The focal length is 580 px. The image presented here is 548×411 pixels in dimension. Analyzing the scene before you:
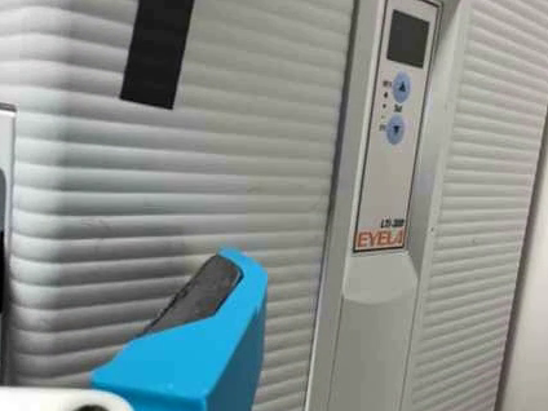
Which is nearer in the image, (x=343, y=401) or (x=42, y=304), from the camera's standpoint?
(x=42, y=304)

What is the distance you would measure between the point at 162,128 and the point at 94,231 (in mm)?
41

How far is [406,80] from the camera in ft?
0.88

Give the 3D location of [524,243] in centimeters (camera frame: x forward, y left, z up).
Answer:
(39.2, -16.7, -2.6)

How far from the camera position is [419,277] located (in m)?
0.30

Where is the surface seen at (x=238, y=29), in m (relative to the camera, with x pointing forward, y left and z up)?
(0.212, 0.013, 0.064)

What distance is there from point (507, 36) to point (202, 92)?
19.1 centimetres

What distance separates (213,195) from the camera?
0.21 metres

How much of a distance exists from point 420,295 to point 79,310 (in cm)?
18.1

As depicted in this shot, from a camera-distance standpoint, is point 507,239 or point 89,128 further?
point 507,239

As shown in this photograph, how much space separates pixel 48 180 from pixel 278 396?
0.14m

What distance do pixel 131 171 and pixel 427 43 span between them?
0.15 metres

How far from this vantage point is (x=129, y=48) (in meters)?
0.18

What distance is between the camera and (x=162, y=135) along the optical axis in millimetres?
197

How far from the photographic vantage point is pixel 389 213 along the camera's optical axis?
277mm

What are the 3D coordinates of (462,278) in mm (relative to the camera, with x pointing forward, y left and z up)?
(330, -106, -41)

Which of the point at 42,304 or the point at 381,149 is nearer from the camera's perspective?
the point at 42,304

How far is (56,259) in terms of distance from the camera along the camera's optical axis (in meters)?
0.18

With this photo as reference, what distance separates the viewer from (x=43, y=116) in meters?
0.17

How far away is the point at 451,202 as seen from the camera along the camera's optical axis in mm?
308

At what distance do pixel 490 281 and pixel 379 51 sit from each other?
0.564 ft
